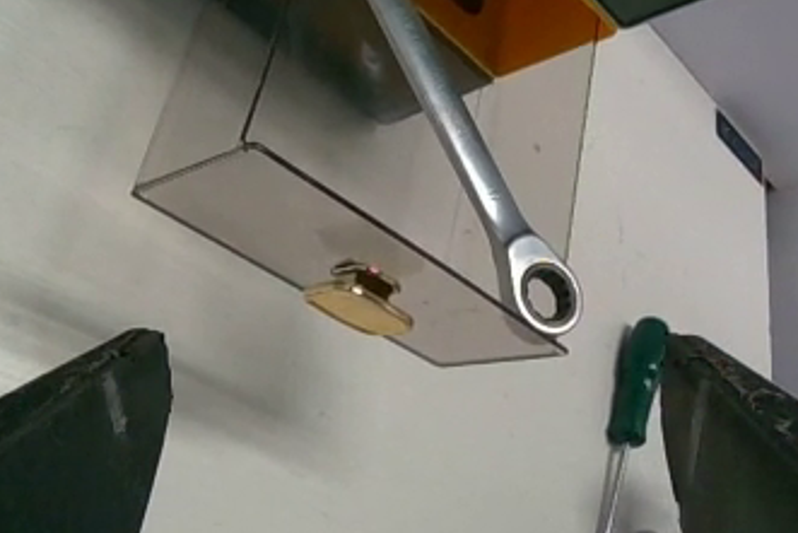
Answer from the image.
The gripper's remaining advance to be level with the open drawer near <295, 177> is 0.107 metres.
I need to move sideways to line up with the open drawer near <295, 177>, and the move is 0.039 metres to the left.
